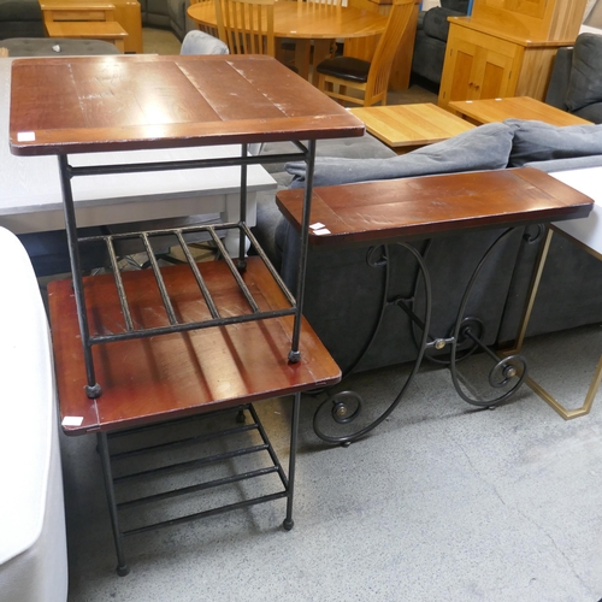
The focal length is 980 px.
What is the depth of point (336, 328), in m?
2.992
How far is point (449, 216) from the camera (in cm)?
260.3
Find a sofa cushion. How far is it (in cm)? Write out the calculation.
Location: (418, 161)
Edges: (293, 181), (509, 145)
Apparent size = √((509 − 293)² + (181 − 145)²) = 219 px
Real size ≈ 67.9 cm
Depth = focal length × real size / apparent size = 980 × 67.9 / 219 = 303.8 cm
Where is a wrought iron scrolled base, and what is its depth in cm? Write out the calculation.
Location: (344, 397)
Edges: (340, 443), (417, 251)
Apparent size = √((417 − 340)² + (443 − 251)²) = 207 px
Real size ≈ 62.0 cm
Depth = focal length × real size / apparent size = 980 × 62.0 / 207 = 293.5 cm
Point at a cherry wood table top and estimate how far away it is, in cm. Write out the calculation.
Location: (164, 104)
Edges: (12, 104), (361, 123)
Apparent size = √((361 − 12)² + (123 − 104)²) = 350 px
Real size ≈ 73.6 cm
Depth = focal length × real size / apparent size = 980 × 73.6 / 350 = 206.1 cm
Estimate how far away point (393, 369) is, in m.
3.346
